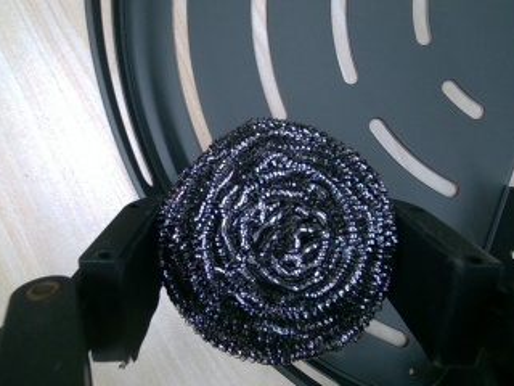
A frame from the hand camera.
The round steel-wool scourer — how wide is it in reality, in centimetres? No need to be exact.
5
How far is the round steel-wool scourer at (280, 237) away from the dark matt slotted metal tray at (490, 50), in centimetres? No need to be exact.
18
